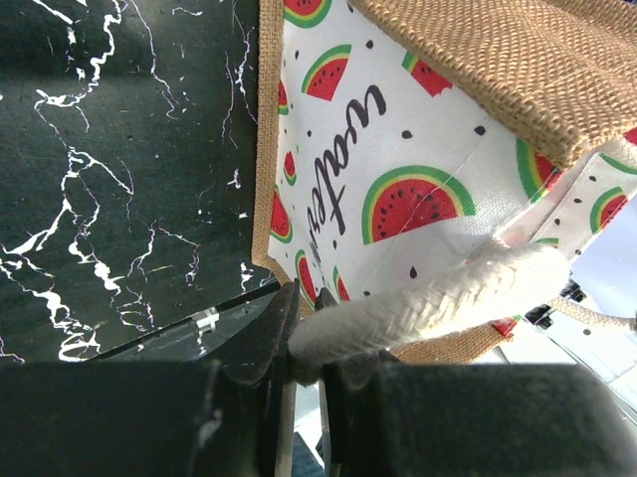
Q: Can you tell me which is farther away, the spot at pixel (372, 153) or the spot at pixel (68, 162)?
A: spot at pixel (68, 162)
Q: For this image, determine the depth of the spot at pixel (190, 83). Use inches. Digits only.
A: 7.5
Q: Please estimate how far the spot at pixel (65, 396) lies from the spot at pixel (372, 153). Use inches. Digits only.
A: 4.9
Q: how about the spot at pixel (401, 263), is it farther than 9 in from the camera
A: No.
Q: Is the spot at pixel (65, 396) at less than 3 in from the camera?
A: Yes.
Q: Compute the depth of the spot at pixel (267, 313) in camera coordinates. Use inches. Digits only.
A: 4.2
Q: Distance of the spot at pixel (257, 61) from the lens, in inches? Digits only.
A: 7.9
